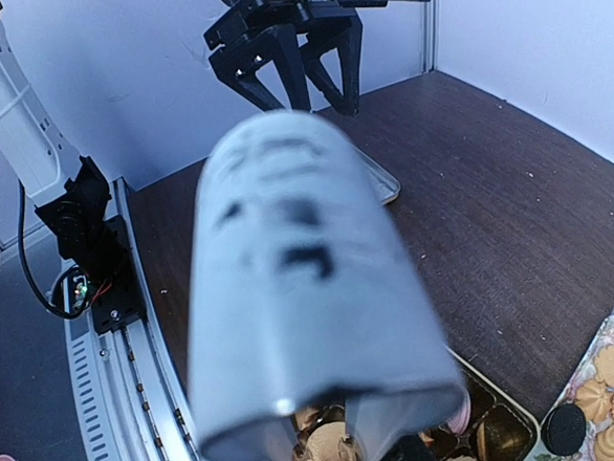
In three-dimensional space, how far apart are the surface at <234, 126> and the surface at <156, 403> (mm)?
492 mm
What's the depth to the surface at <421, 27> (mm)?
694 mm
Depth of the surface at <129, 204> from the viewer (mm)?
525 mm
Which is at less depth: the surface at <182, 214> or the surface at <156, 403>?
the surface at <156, 403>
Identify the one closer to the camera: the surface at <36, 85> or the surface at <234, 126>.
the surface at <36, 85>
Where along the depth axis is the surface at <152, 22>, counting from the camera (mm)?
450 mm
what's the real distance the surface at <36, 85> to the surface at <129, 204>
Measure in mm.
253 mm
